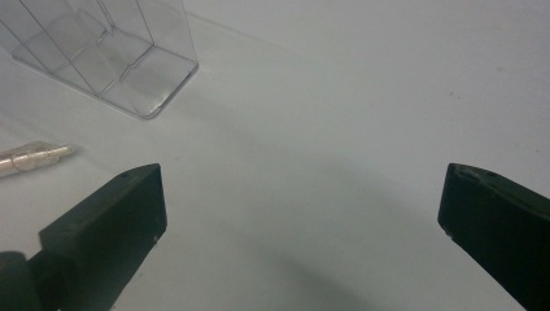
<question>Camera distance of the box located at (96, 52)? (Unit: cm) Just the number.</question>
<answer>21.1</answer>
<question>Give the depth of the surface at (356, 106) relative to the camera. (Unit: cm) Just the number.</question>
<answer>19.3</answer>
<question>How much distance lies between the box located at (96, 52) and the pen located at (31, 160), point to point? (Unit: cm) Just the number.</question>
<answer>9.6</answer>
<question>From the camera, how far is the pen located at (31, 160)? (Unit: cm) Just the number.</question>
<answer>16.0</answer>
